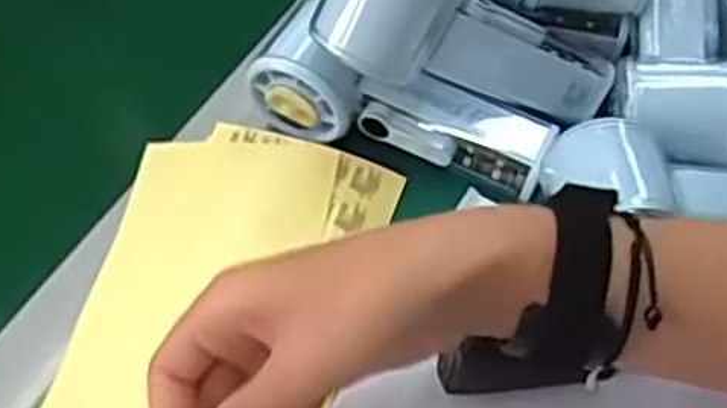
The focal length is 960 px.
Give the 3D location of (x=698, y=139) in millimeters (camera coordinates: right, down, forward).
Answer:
(162, -31, 454)

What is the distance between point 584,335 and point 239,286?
12.5 cm

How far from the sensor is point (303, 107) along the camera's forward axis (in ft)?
1.605

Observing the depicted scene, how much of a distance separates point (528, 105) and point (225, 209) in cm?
15.9

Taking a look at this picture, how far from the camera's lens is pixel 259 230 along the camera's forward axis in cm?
46.3

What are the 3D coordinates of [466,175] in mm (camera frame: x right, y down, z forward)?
(51, -14, 476)

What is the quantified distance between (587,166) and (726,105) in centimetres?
7.8

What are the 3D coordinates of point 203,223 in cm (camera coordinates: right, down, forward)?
(-7.6, 0.8, 46.0)

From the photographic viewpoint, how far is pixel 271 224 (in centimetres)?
46.6

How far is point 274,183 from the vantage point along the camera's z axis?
0.474m

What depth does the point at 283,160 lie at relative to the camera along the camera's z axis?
0.481 metres

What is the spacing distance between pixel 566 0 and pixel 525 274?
0.189 metres

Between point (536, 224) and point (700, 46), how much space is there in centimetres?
20.1

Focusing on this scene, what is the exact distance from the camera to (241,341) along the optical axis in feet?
1.149

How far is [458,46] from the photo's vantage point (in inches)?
17.88

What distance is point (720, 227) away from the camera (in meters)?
0.354

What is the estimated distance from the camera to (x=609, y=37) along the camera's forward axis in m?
0.498

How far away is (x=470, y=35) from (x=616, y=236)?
0.144 meters
